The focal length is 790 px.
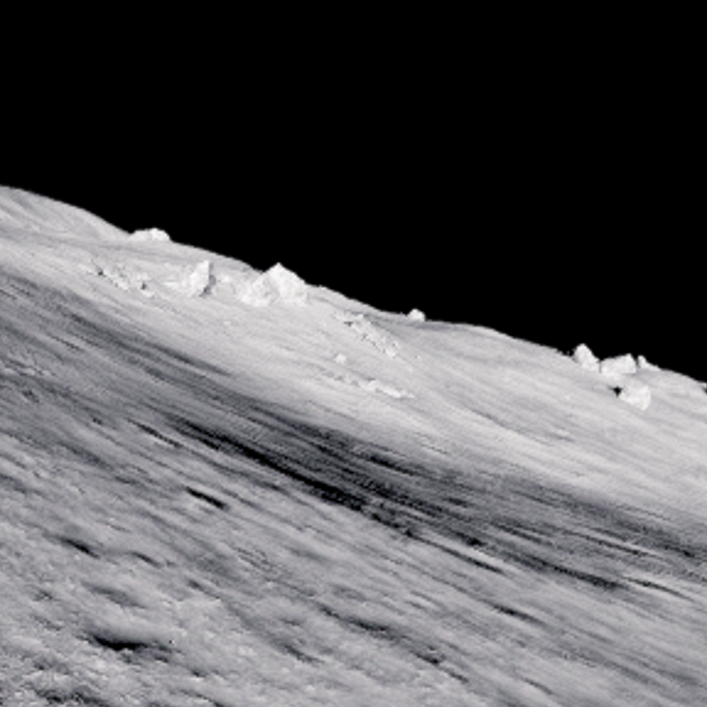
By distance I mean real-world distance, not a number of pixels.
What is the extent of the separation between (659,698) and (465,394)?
4257cm

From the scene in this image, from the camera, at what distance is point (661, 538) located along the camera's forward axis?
31858 mm

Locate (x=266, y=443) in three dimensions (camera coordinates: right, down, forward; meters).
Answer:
(-2.37, 2.45, 21.22)

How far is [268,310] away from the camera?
172 feet

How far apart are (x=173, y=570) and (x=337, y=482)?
33.0ft

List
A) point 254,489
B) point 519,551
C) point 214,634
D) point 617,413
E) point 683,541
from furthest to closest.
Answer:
point 617,413 > point 683,541 > point 519,551 > point 254,489 > point 214,634

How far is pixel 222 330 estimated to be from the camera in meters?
45.6

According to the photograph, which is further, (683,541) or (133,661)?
(683,541)

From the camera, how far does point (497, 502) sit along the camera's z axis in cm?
2750

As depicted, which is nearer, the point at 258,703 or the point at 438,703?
the point at 258,703

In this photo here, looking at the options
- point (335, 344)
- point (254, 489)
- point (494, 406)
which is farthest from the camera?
point (494, 406)

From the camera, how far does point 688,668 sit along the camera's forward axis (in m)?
14.7

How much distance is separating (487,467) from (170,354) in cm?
1523

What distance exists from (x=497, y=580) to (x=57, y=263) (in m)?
35.1

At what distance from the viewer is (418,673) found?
31.8 ft

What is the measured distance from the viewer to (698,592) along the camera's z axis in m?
23.1

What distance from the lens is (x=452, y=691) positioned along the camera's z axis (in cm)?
957

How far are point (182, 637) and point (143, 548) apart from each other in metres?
2.13

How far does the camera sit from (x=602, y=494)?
40726 millimetres

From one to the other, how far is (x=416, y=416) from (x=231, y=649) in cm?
3534

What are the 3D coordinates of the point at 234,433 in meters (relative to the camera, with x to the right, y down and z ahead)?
(-3.15, 2.13, 20.68)

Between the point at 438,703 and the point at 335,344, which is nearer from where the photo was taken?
the point at 438,703

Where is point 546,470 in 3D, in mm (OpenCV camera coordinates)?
(10210, 6251, 42093)
